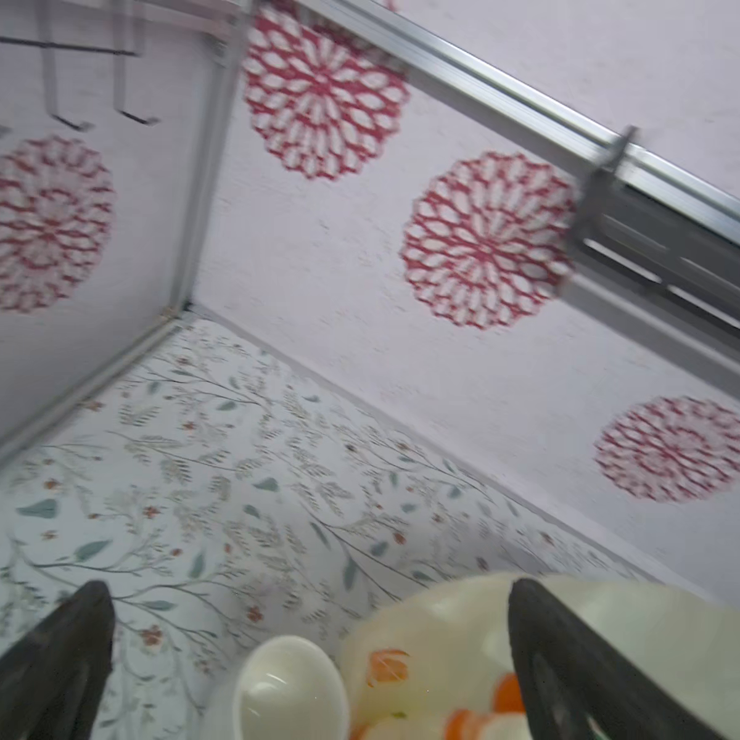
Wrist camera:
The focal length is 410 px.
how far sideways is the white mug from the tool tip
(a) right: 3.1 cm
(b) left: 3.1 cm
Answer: (b)
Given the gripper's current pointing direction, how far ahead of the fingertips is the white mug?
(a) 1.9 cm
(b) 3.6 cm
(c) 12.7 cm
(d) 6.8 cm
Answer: (c)
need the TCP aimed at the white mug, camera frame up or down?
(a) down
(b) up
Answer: (a)
